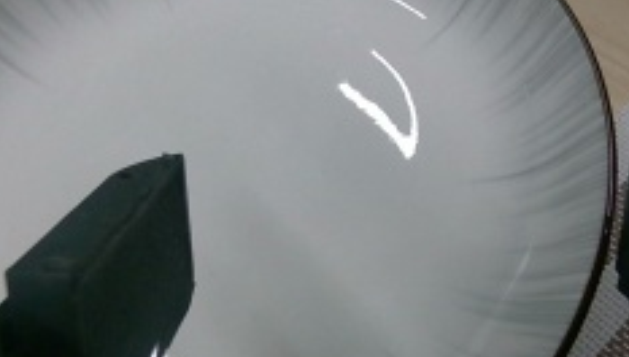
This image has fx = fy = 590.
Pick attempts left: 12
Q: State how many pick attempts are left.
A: There are 12 pick attempts left.
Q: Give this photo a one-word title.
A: Dish
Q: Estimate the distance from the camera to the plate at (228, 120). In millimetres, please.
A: ~181 millimeters
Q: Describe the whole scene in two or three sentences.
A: A pale grey, glossy round dish with a dark rim fills most of the view, with streaky dark brushmarks around its edge and bright light reflections on its surface. A dark gripper finger reaches in from the lower left. Bits of a tan surface and a woven-looking texture show beyond the rim on the right.
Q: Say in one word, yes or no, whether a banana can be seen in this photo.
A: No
